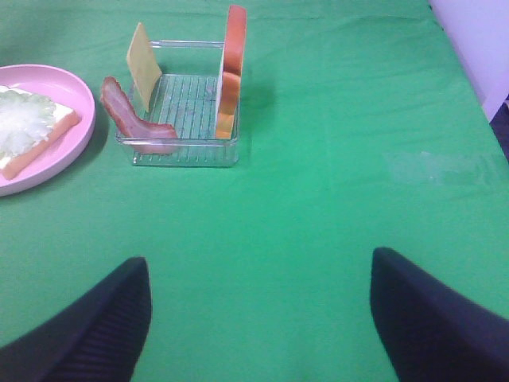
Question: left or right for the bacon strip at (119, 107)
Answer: left

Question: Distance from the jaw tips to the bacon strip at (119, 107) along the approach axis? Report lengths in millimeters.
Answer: 333 millimeters

